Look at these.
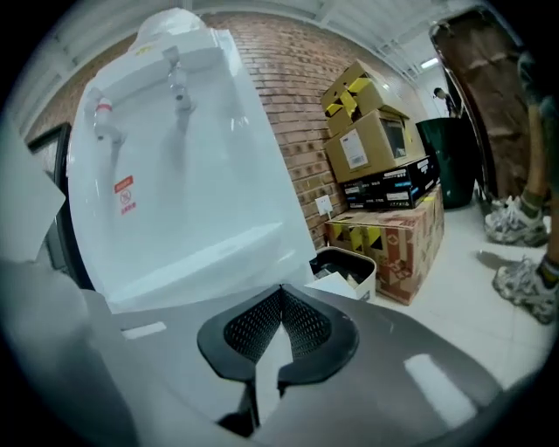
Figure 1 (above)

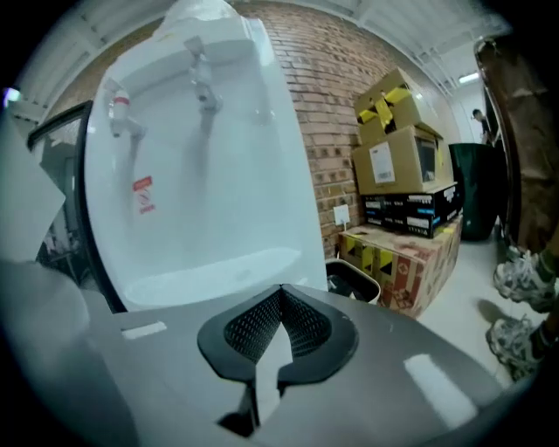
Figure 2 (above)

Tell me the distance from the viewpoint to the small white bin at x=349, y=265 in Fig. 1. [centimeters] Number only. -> 44.1
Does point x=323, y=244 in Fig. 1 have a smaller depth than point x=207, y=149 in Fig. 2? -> nope
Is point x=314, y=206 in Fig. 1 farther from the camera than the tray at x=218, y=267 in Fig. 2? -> yep
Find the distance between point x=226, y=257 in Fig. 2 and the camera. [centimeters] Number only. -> 15.3
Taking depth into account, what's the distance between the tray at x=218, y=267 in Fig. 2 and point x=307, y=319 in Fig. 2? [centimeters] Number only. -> 11.9
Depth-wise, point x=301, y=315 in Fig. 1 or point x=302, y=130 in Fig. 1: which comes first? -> point x=301, y=315 in Fig. 1
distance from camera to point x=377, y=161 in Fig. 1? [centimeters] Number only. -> 41.9
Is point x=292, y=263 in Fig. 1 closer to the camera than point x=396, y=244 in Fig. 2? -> yep
